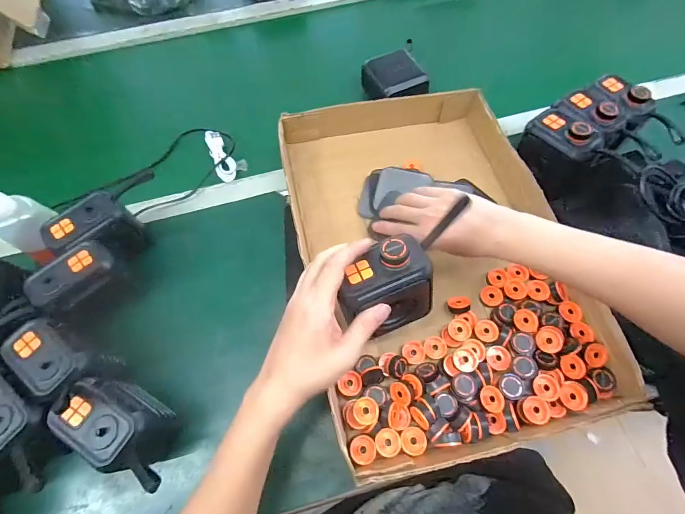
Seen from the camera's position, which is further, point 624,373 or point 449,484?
point 449,484

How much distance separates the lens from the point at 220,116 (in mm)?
875

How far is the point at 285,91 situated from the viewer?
890 millimetres

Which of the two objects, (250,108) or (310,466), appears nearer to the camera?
(310,466)

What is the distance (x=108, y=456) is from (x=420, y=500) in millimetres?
346

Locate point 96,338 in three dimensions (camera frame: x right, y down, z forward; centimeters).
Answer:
(-25.7, 8.5, 36.6)

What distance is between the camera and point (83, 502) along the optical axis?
1.202 feet

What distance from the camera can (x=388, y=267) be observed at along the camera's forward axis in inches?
11.95

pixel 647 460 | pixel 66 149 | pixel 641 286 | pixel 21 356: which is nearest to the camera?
pixel 641 286

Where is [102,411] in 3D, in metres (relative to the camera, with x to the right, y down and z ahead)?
(-0.218, 0.140, 0.316)

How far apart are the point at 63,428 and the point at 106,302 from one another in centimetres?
12.9

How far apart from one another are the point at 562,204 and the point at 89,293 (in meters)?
0.617

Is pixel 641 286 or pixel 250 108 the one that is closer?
pixel 641 286

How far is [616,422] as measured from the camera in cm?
43.7

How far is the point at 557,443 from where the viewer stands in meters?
0.502

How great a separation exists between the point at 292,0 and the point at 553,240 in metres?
0.740

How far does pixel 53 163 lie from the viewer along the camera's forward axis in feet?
2.783

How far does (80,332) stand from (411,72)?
57.2cm

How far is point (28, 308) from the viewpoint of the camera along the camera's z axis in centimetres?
36.5

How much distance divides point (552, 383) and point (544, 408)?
3.0 cm

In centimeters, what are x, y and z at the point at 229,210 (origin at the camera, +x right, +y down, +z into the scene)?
(-16.7, -6.9, 51.3)

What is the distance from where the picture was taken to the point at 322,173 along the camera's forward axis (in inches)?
20.14

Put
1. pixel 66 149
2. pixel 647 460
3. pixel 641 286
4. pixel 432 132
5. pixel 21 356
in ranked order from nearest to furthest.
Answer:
1. pixel 641 286
2. pixel 21 356
3. pixel 647 460
4. pixel 432 132
5. pixel 66 149
